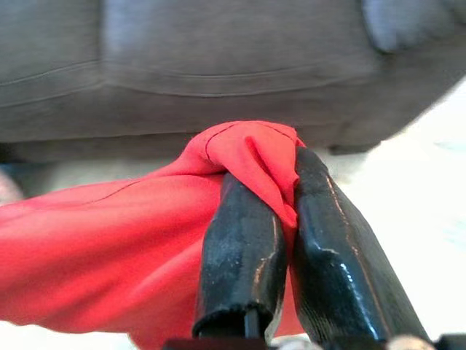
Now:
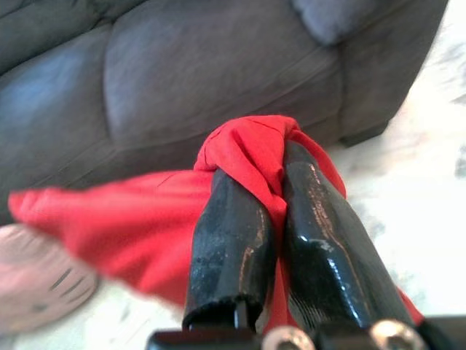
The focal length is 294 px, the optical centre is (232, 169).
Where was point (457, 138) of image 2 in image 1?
[429, 178]
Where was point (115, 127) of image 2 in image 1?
[111, 52]
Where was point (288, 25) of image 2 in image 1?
[346, 11]
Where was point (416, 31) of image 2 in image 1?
[459, 70]
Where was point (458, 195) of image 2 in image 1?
[416, 230]
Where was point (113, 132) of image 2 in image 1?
[107, 58]
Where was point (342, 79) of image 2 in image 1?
[373, 91]
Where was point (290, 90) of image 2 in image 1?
[324, 83]
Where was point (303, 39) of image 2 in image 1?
[358, 34]
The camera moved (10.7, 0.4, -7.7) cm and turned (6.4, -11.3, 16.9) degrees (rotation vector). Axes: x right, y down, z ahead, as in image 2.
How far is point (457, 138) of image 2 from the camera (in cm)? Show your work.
Match in image 1: (429, 178)
Lens distortion: small
With the camera's turn undone = (429, 178) rotated by (-6.4, 11.3, -16.9) degrees = (524, 138)
Parallax in x = 524 - 457 = 67 px
Pixels from centre = 524 - 232 = 292 px
Depth = (focal length * move right - pixels from centre * move ahead) / parallax = (294 * 10.7 - 292 * (-7.7)) / 67 = (3145.8 - (-2248.4)) / 67 = 5394.2 / 67 = 80.5 cm
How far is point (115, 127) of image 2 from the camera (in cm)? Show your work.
Match in image 1: (111, 52)
Lens distortion: small
With the camera's turn undone = (111, 52) rotated by (-6.4, 11.3, -16.9) degrees = (155, 122)
Parallax in x = 155 - 115 = 40 px
Pixels from centre = 155 - 232 = -77 px
Depth = (focal length * move right - pixels from centre * move ahead) / parallax = (294 * 10.7 - (-77) * (-7.7)) / 40 = (3145.8 - 592.9) / 40 = 2552.9 / 40 = 63.8 cm
